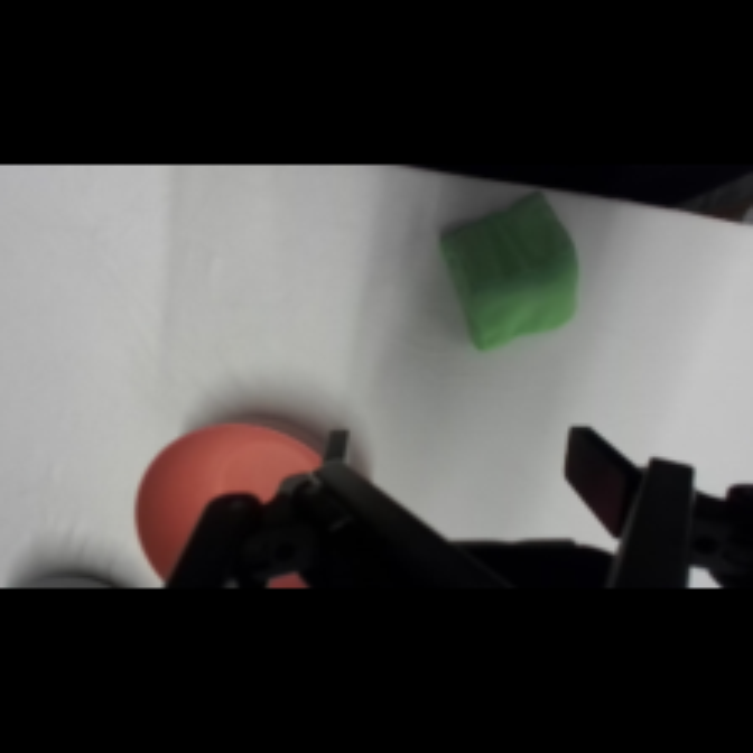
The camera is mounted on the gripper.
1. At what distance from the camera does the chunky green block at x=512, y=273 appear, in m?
Somewhere near 0.272 meters.
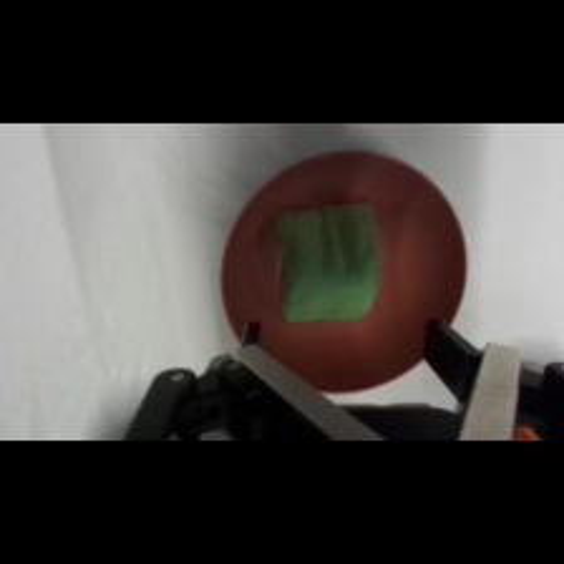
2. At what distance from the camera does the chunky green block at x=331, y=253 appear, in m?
Somewhere near 0.249 meters.
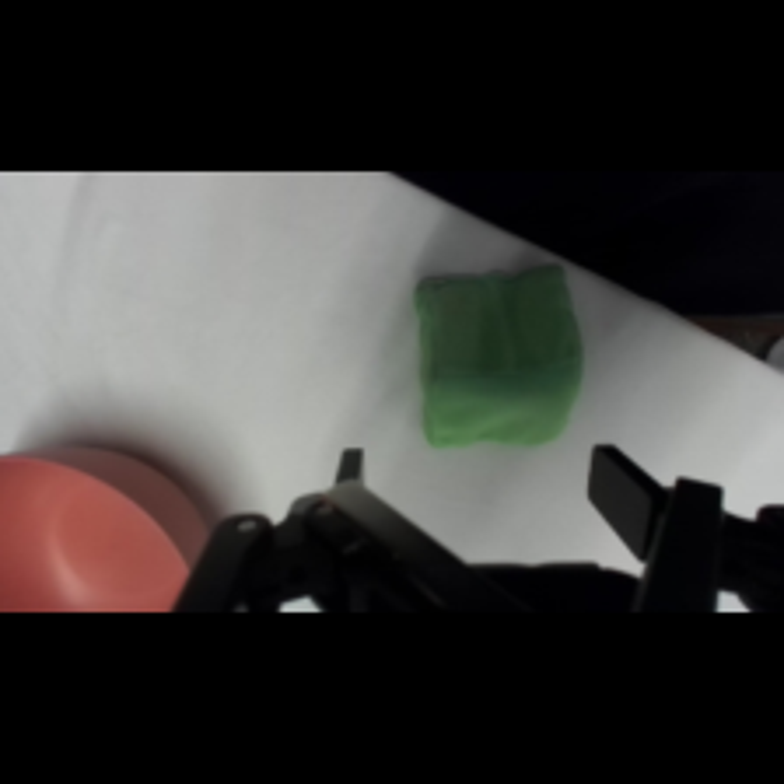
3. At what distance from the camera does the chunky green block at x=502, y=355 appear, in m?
Somewhere near 0.205 meters.
